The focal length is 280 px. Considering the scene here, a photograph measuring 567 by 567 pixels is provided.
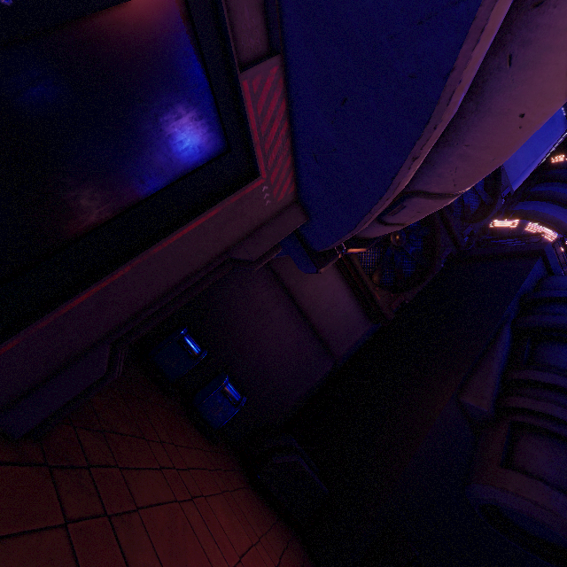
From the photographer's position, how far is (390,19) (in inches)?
50.5

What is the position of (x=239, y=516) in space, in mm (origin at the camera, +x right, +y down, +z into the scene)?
(-737, 3909, 4766)

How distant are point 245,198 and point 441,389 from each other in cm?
914

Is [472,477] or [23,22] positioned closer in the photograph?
[23,22]

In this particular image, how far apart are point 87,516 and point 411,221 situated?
3.76 metres

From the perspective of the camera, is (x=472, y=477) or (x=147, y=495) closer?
(x=147, y=495)

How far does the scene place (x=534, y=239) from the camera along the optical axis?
2055cm

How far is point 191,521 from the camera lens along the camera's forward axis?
10.9 ft

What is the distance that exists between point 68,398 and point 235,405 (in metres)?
5.51

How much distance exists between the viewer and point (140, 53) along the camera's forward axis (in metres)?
1.46

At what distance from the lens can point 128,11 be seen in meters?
1.34

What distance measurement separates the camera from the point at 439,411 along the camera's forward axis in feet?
26.8

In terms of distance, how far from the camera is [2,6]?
1.08 m

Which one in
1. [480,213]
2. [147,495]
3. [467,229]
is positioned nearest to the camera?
[147,495]

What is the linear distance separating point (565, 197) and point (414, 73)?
31.1 m

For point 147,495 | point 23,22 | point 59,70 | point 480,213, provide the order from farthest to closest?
point 480,213, point 147,495, point 59,70, point 23,22

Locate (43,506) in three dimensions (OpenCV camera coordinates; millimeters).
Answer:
(-1573, 1462, 1860)

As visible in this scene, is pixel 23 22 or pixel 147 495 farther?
pixel 147 495

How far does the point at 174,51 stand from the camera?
1557mm

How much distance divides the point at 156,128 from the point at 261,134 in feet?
2.43

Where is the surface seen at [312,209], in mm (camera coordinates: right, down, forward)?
(279, -717, 2748)

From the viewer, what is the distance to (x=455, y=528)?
827 centimetres

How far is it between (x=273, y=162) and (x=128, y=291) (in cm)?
152
